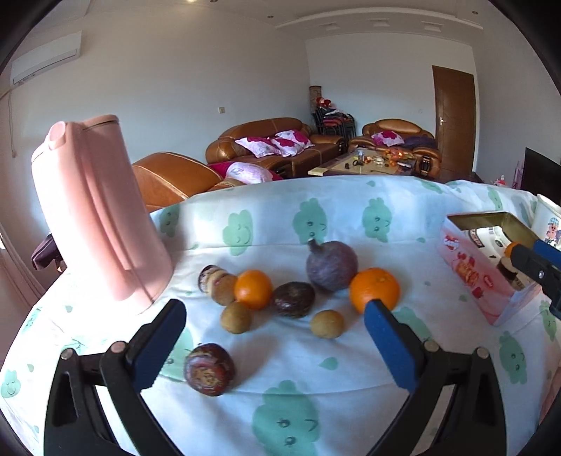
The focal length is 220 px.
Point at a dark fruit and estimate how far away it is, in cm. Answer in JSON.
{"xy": [332, 265], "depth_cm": 17.8}
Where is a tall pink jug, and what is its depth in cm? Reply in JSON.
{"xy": [100, 223], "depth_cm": 11.5}
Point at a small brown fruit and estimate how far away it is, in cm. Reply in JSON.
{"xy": [328, 323], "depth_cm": 15.2}
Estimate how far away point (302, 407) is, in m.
0.112
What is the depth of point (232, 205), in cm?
28.4
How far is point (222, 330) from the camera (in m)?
0.175
